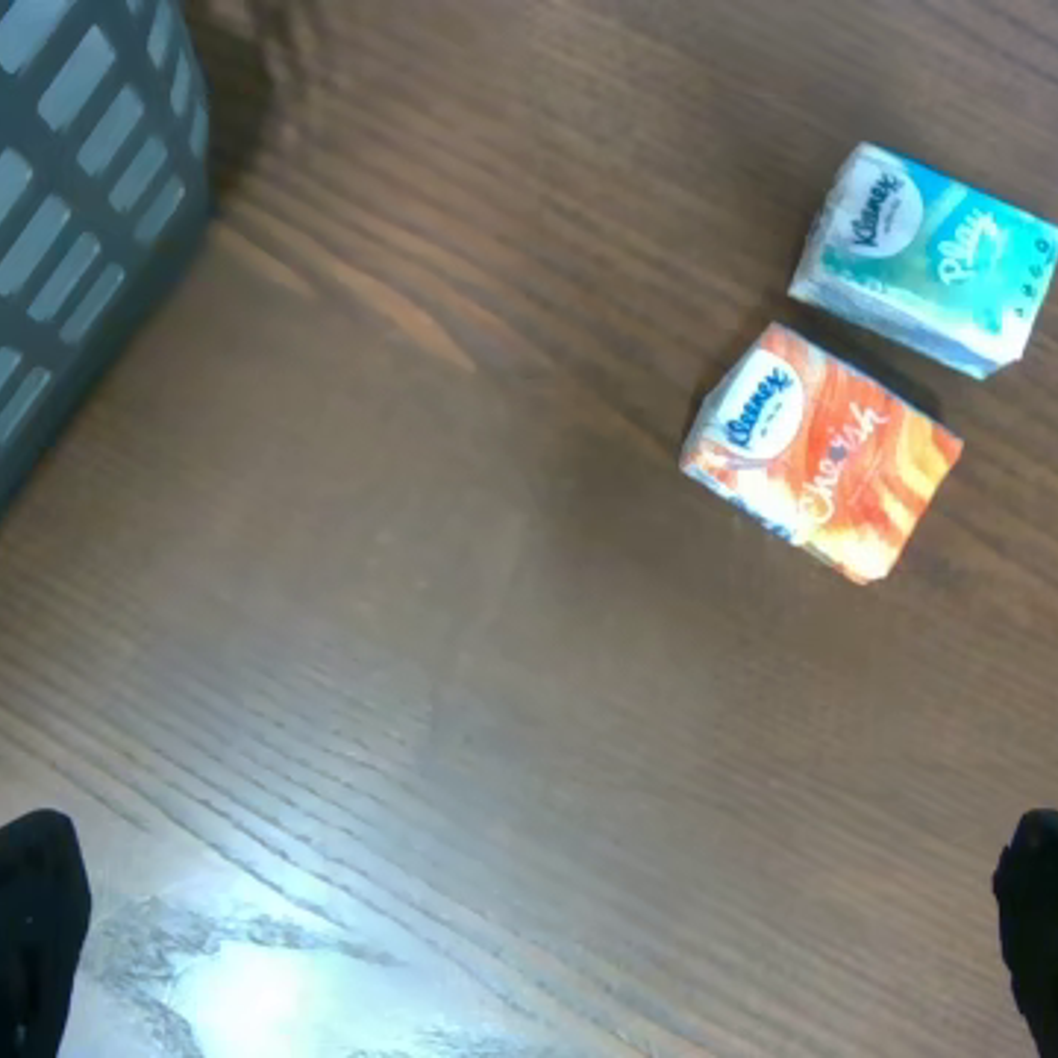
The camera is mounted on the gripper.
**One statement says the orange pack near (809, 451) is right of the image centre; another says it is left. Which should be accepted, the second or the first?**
the first

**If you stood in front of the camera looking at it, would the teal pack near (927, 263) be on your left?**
yes

